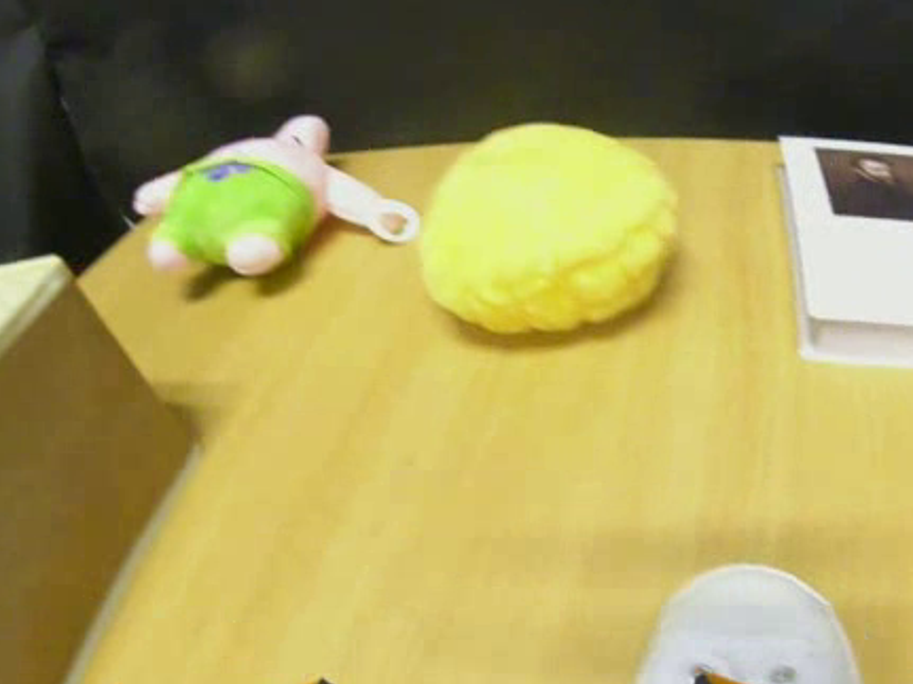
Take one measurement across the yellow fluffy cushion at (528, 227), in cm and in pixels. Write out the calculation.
Physical size ≈ 14.6 cm
Endpoints: (422, 227), (674, 227)
Size in the image = 674 - 422 = 252 px
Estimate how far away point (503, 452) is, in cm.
36.9
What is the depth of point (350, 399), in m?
0.42
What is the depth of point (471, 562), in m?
0.33
